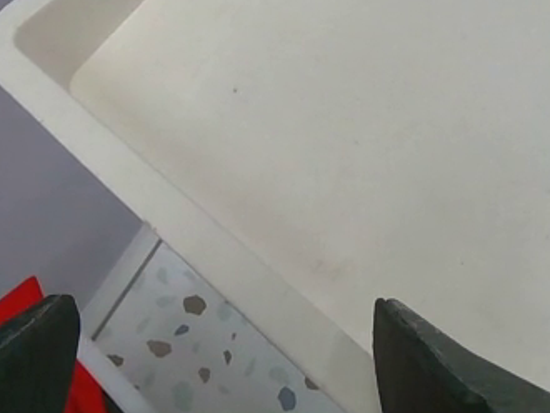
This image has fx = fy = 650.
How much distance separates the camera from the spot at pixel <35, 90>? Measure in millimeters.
224 millimeters
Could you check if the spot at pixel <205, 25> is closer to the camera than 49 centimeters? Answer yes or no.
yes
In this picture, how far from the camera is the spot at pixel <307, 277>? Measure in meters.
0.207 meters
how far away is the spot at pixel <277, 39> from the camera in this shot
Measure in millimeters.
247 millimeters
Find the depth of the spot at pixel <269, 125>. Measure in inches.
9.2 inches
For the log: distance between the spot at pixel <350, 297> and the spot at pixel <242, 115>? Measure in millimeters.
80 millimeters
